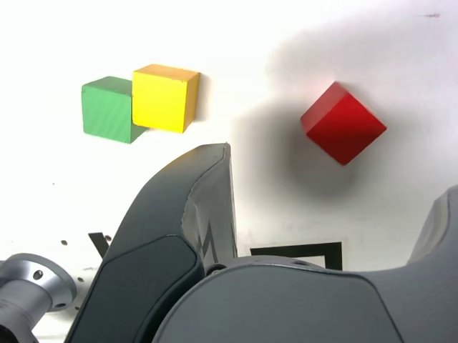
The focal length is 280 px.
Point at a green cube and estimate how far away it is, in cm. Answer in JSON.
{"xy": [105, 96], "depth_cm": 20.8}
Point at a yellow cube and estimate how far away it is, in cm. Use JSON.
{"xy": [164, 91], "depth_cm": 20.0}
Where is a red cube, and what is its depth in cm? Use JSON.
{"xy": [338, 123], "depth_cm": 19.5}
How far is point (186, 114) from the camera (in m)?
0.213
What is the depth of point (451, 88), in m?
0.210
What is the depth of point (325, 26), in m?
0.202
